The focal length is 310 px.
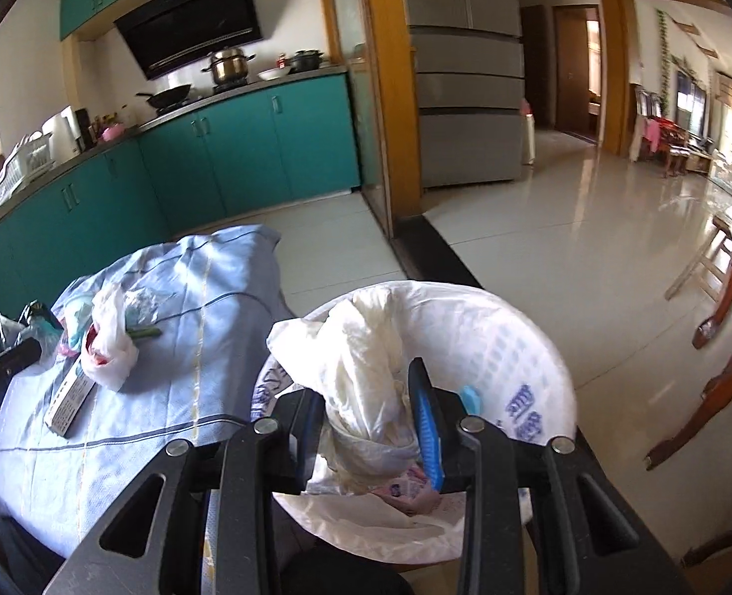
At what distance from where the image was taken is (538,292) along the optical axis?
39.74 inches

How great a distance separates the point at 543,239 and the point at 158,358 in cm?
149.9

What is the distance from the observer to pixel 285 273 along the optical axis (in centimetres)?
127.4

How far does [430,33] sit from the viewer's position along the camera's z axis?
1121mm

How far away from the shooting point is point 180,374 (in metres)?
0.27

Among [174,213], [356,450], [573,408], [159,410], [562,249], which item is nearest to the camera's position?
[356,450]

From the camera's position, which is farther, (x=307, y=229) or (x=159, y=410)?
(x=307, y=229)

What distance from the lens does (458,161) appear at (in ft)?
5.33

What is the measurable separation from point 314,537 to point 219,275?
1.147ft

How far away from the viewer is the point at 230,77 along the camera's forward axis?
1366 mm

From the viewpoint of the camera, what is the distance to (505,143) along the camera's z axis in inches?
62.82

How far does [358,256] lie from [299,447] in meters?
1.25

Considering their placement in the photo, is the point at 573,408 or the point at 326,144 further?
the point at 326,144

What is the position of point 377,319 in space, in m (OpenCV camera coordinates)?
(0.004, 0.008, 0.108)

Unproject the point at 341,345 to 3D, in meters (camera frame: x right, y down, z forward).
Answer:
(-0.008, 0.016, 0.099)

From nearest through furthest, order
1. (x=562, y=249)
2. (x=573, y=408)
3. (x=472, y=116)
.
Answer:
(x=573, y=408) → (x=562, y=249) → (x=472, y=116)

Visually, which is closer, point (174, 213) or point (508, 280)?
point (508, 280)

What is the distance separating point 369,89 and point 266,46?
3.756 ft

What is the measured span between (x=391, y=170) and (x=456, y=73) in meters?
0.81

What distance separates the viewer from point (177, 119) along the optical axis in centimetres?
127.6

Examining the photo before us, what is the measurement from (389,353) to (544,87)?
5.18 meters

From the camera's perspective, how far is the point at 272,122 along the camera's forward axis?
145.0 cm

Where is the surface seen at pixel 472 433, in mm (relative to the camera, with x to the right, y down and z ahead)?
(28, 36, 72)
